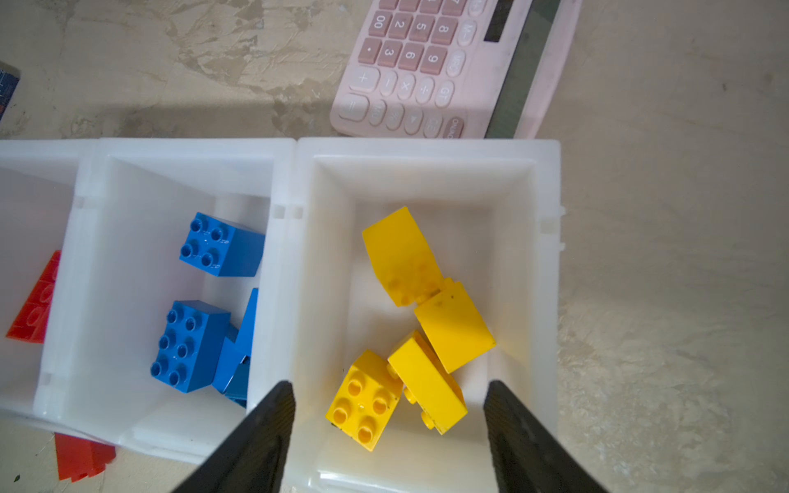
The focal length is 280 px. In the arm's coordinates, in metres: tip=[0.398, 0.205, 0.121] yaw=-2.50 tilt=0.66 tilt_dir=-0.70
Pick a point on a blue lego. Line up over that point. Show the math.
Blue lego: at (223, 249)
Going straight down, the gripper lands at: (407, 357)
Offset right in the picture ≈ -0.117 m
Offset up in the picture ≈ 0.060 m
Picture right, in the arm's axes = (cos(yaw), sin(yaw)) = (cos(-2.50), sin(-2.50)) = (-0.801, -0.598)
Picture up, in the arm's axes = (-sin(yaw), cos(yaw)) = (0.598, -0.801)
Move = offset right · picture right + offset up · picture up = -0.117 · (-0.801, -0.598) + 0.060 · (0.598, -0.801) = (0.130, 0.022) m
Goal = tip + move = (0.398, 0.205) + (0.130, 0.022) = (0.528, 0.227) m
Length of the move = √(0.130² + 0.022²) = 0.132 m
Already lined up (within 0.02 m)? 0.132 ≥ 0.02, so no
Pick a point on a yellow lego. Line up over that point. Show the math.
Yellow lego: at (368, 394)
Going straight down, the gripper lands at: (407, 357)
Offset right in the picture ≈ -0.021 m
Offset up in the picture ≈ -0.018 m
Picture right, in the arm's axes = (cos(yaw), sin(yaw)) = (cos(-2.50), sin(-2.50)) = (-0.801, -0.598)
Picture up, in the arm's axes = (-sin(yaw), cos(yaw)) = (0.598, -0.801)
Move = offset right · picture right + offset up · picture up = -0.021 · (-0.801, -0.598) + (-0.018) · (0.598, -0.801) = (0.006, 0.027) m
Goal = tip + move = (0.398, 0.205) + (0.006, 0.027) = (0.404, 0.232) m
Length of the move = √(0.006² + 0.027²) = 0.028 m
Already lined up (within 0.02 m)? 0.028 ≥ 0.02, so no
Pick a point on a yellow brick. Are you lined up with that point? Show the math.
Yellow brick: at (407, 269)
Going straight down, the gripper lands at: (407, 357)
Offset right in the picture ≈ 0.001 m
Offset up in the picture ≈ 0.047 m
Picture right, in the arm's axes = (cos(yaw), sin(yaw)) = (cos(-2.50), sin(-2.50)) = (-0.801, -0.598)
Picture up, in the arm's axes = (-sin(yaw), cos(yaw)) = (0.598, -0.801)
Move = offset right · picture right + offset up · picture up = 0.001 · (-0.801, -0.598) + 0.047 · (0.598, -0.801) = (0.027, -0.038) m
Goal = tip + move = (0.398, 0.205) + (0.027, -0.038) = (0.425, 0.167) m
Length of the move = √(0.027² + (-0.038)²) = 0.047 m
Lined up (within 0.02 m)? 0.047 ≥ 0.02, so no
